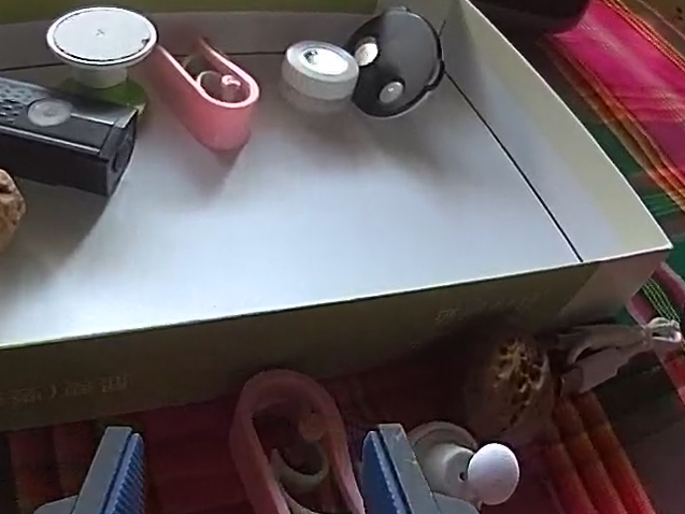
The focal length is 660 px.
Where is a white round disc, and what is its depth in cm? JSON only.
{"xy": [102, 42], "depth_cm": 18.8}
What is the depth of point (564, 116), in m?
0.207
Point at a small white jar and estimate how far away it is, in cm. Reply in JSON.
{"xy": [319, 74], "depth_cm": 21.8}
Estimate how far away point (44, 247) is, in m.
0.176
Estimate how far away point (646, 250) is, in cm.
16.5
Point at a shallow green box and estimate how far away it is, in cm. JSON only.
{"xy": [145, 379], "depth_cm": 13.8}
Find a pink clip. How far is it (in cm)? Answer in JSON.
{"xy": [215, 94], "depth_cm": 22.1}
